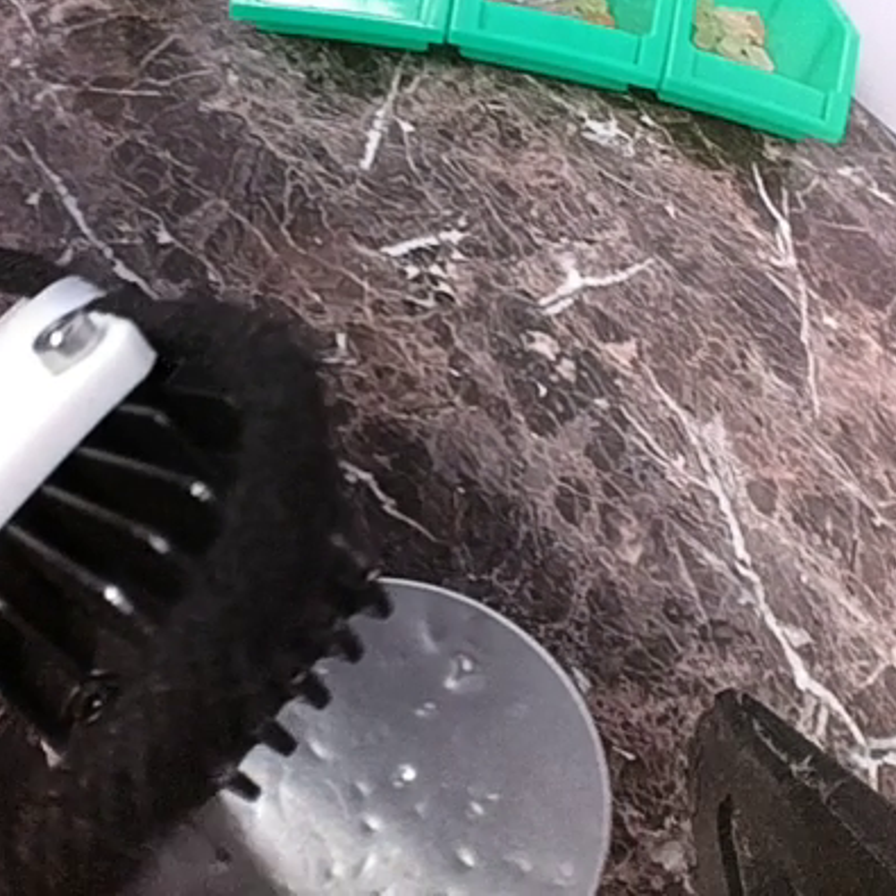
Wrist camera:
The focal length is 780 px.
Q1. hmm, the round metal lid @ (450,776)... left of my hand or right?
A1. right

